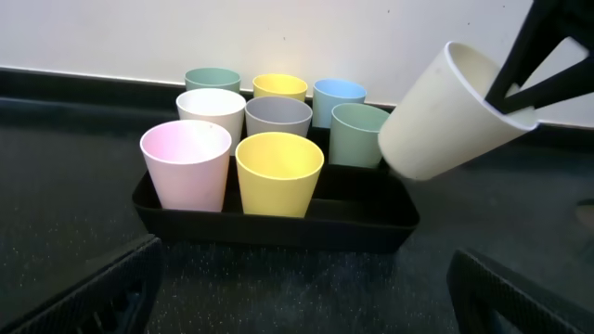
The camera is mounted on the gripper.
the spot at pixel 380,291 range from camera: 0.253 m
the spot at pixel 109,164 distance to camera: 0.359 m
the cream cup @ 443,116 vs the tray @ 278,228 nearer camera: The cream cup
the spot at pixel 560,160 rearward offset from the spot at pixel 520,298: 0.449 m
